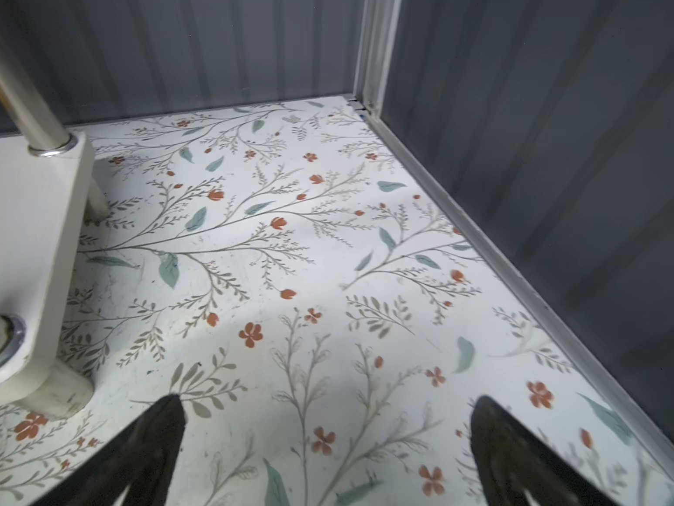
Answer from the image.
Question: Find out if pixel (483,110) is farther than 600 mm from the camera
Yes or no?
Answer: no

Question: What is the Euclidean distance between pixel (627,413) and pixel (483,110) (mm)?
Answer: About 265 mm apart.

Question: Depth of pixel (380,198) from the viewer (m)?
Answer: Pixel (380,198) sits about 0.310 m away.

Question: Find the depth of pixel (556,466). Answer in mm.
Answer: 66 mm from the camera.

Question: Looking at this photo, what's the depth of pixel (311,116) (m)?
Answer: 0.404 m, roughly.

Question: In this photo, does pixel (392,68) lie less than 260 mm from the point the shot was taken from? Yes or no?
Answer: no

